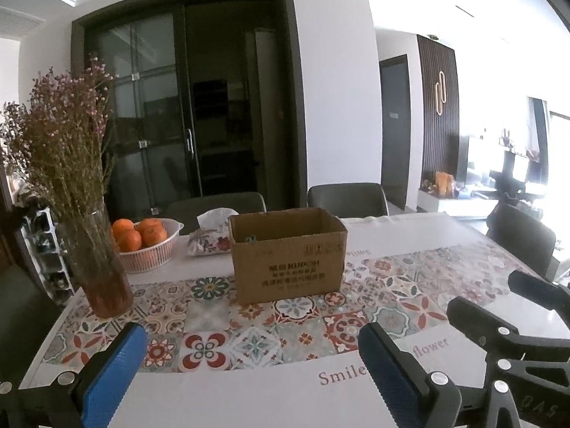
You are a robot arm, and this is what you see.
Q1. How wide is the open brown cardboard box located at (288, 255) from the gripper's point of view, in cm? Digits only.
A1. 23.1

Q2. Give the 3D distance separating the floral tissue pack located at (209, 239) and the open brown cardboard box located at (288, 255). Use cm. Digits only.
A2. 31.8

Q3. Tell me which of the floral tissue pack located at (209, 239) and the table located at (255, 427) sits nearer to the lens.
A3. table

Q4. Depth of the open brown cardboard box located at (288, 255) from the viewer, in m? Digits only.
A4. 0.495

